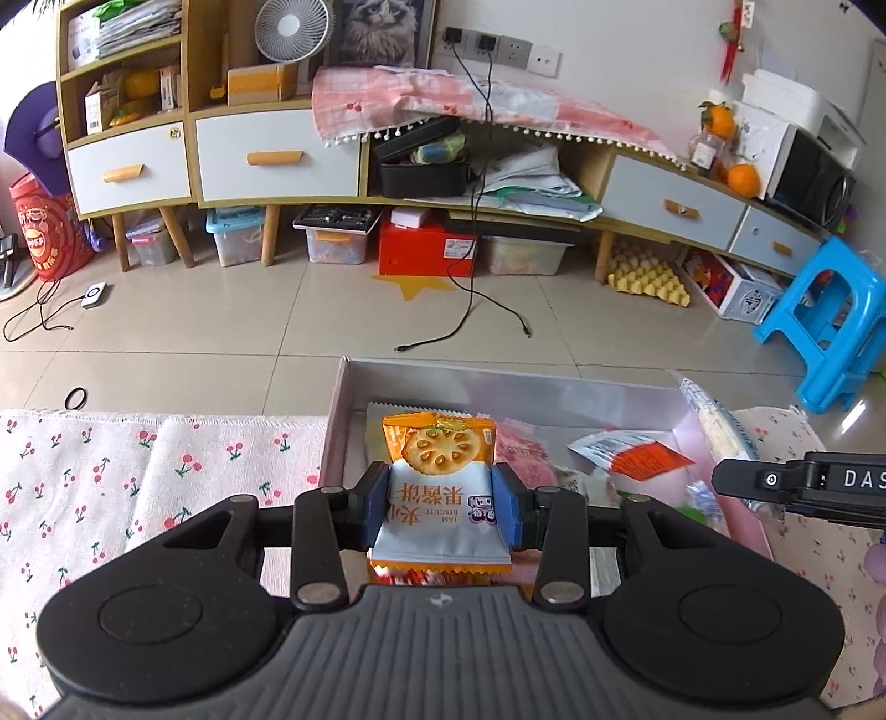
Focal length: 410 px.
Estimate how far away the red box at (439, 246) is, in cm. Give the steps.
Actual size ~ 22.2 cm
Endpoints: (379, 244), (475, 248)
Size in pixels = sqrt((475 - 379)**2 + (248 - 244)**2) = 96 px
Depth = focal length * actual size / size in pixels = 410 * 22.2 / 96 = 94.8 cm
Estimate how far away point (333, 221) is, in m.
0.852
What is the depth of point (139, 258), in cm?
87.5
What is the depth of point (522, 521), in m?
0.100
